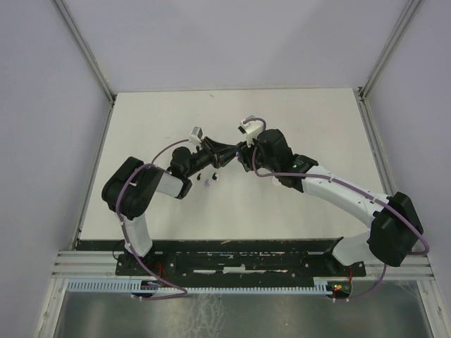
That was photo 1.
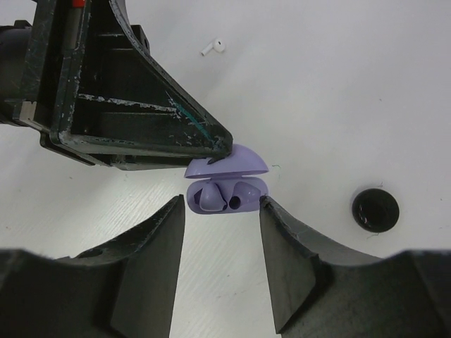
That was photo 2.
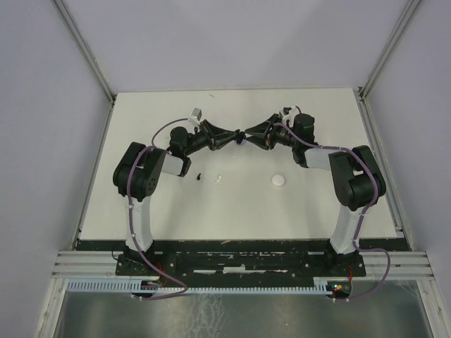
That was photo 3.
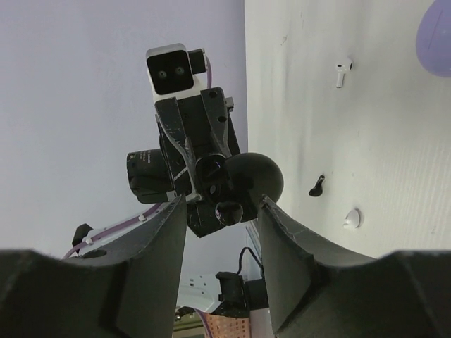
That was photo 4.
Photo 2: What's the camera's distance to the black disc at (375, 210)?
about 29.8 cm

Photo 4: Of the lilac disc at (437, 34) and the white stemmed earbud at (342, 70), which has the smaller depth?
the lilac disc

